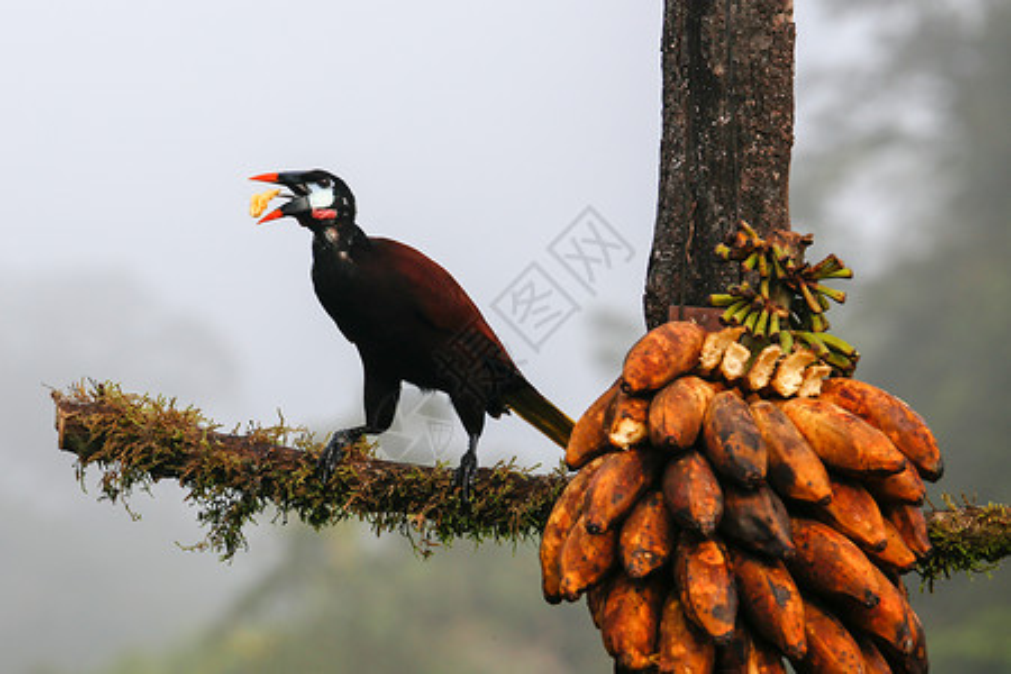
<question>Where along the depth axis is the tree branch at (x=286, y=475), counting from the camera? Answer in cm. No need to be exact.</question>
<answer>Around 188cm.</answer>
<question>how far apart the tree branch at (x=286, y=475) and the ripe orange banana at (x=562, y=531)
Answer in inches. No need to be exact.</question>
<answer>approx 23in</answer>
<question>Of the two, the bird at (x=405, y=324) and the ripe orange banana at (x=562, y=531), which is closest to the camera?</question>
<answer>the ripe orange banana</answer>
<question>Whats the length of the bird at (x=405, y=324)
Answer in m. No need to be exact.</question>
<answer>It's about 0.48m long.</answer>
